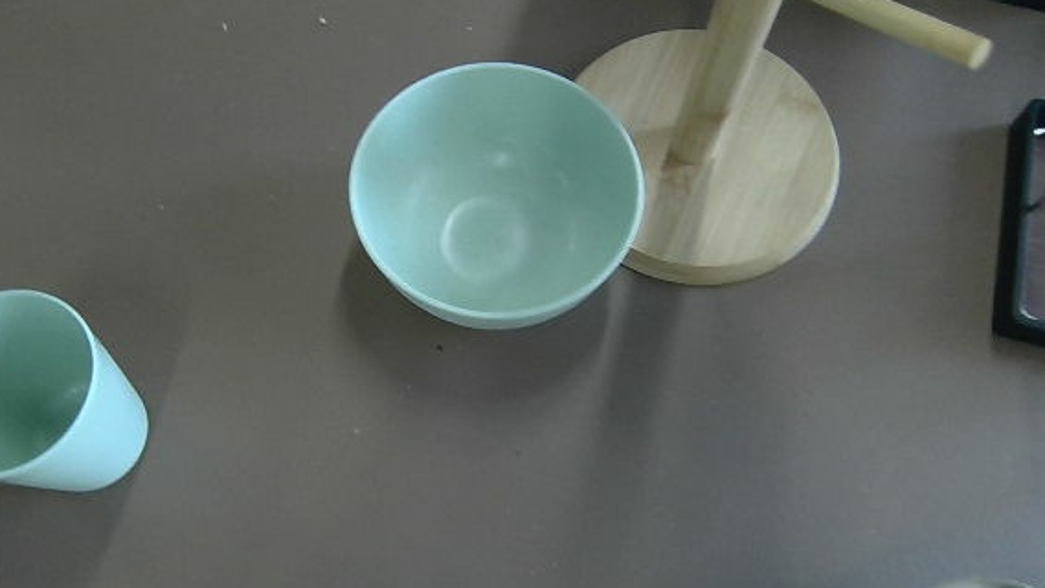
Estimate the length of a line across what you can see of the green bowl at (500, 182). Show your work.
Actual span: about 13.3 cm
Edge pixels: (399, 95), (592, 289)
Span in the image = sqrt((592 - 399)^2 + (289 - 95)^2) = 274 px
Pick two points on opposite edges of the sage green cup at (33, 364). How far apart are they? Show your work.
Actual span: about 7.9 cm
Edge pixels: (17, 484), (43, 293)
Span in the image = sqrt((43 - 17)^2 + (484 - 293)^2) = 193 px
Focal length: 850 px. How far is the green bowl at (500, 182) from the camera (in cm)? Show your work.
Distance = focal length * actual span / span in the image = 850 * 13.3 / 274 = 41.3 cm
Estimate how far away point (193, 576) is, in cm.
38.8
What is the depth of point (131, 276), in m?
0.441
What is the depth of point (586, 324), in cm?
42.3
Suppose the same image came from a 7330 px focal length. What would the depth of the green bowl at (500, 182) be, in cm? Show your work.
Distance = focal length * actual span / span in the image = 7330 * 13.3 / 274 = 355.8 cm
